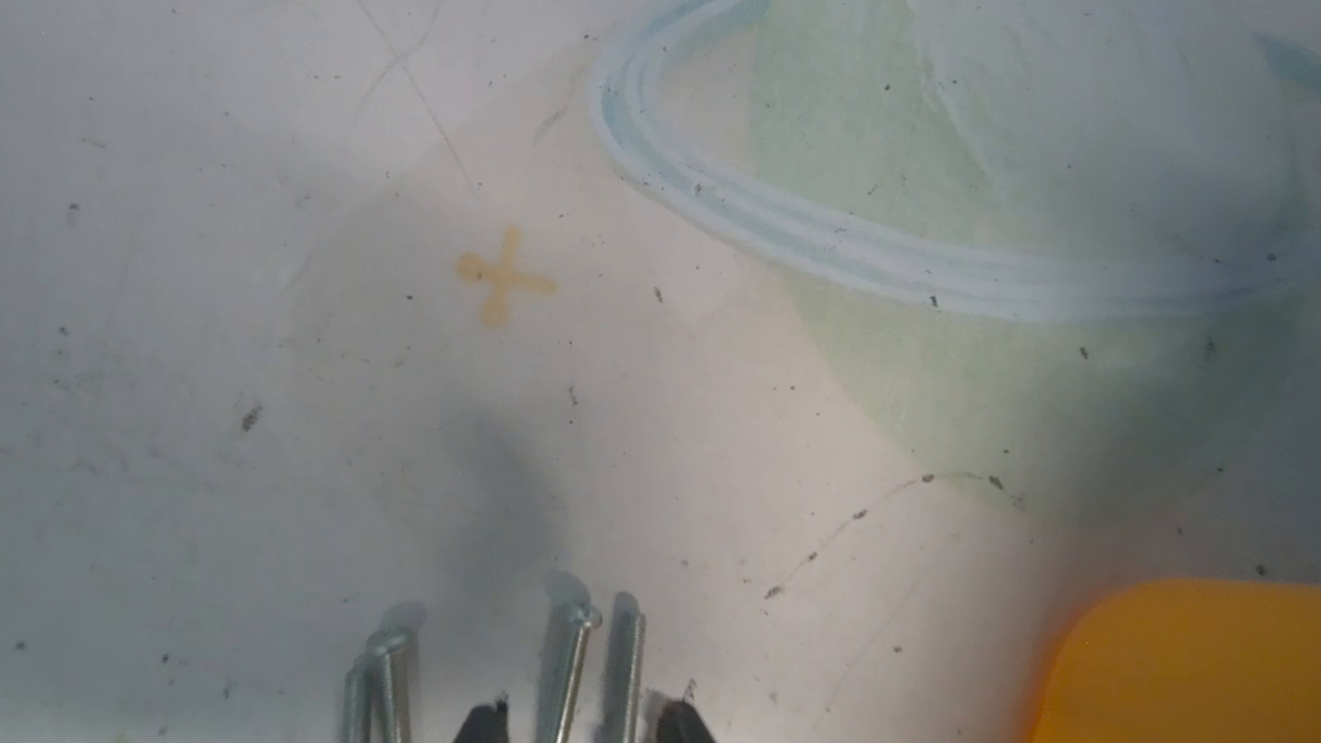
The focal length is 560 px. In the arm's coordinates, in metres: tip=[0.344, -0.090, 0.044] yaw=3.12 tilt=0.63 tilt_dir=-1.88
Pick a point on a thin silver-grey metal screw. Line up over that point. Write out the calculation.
Thin silver-grey metal screw: pixel (578, 616)
Spot straight below the gripper: (550, 650)
Offset right in the picture ≈ 0.007 m
Offset up in the picture ≈ 0.007 m
Picture right, in the arm's axes = (cos(yaw), sin(yaw)) = (cos(3.12), sin(3.12)) = (-1.000, 0.022)
Picture up, in the arm's axes = (-sin(yaw), cos(yaw)) = (-0.022, -1.000)
Move = offset right × picture right + offset up × picture up = 0.007 × (-1.000, 0.022) + 0.007 × (-0.022, -1.000) = (-0.007, -0.007) m
Goal = tip + move = (0.344, -0.090) + (-0.007, -0.007) = (0.337, -0.097) m
Distance to move = √((-0.007)² + (-0.007)²) = 0.010 m
Lined up to begin with (within 0.02 m)? 0.010 < 0.02, so yes
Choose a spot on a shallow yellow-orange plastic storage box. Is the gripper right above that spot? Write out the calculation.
Shallow yellow-orange plastic storage box: pixel (1215, 739)
Spot straight below the gripper: (550, 650)
Offset right in the picture ≈ 0.122 m
Offset up in the picture ≈ -0.009 m
Picture right, in the arm's axes = (cos(yaw), sin(yaw)) = (cos(3.12), sin(3.12)) = (-1.000, 0.022)
Picture up, in the arm's axes = (-sin(yaw), cos(yaw)) = (-0.022, -1.000)
Move = offset right × picture right + offset up × picture up = 0.122 × (-1.000, 0.022) + (-0.009) × (-0.022, -1.000) = (-0.122, 0.012) m
Goal = tip + move = (0.344, -0.090) + (-0.122, 0.012) = (0.222, -0.078) m
Distance to move = √((-0.122)² + 0.012²) = 0.123 m
Lined up (within 0.02 m)? 0.123 ≥ 0.02, so no
